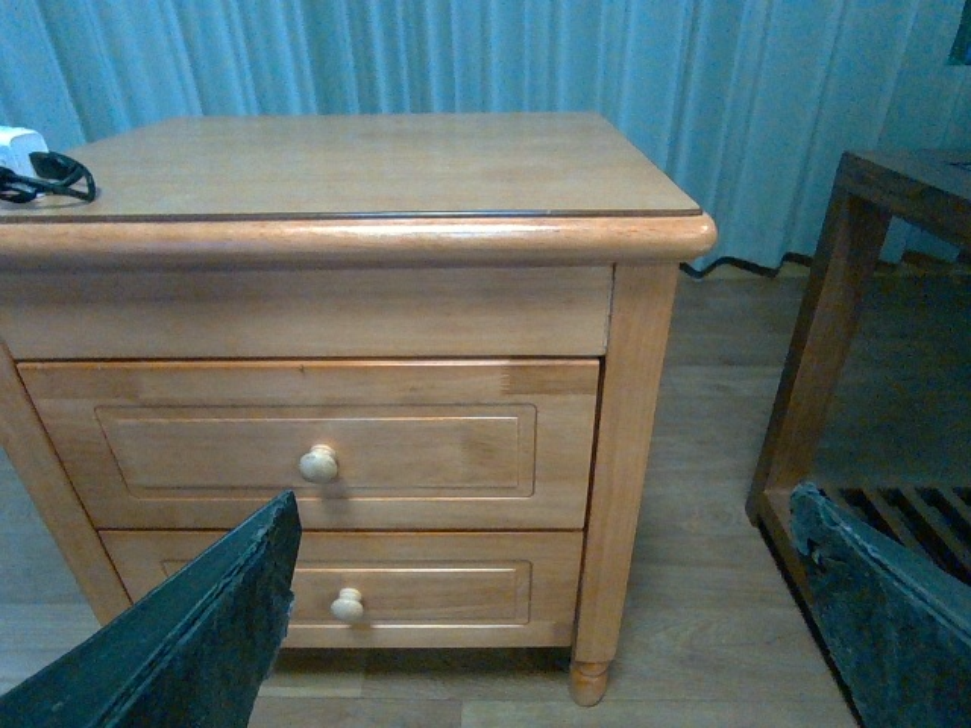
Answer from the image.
Let's figure out how wide the larger cream knob is. Report lengths in centimeters. Number only. 2.4
From where this photo was taken, how far away is the larger cream knob, in centimeters? Number only. 39.8
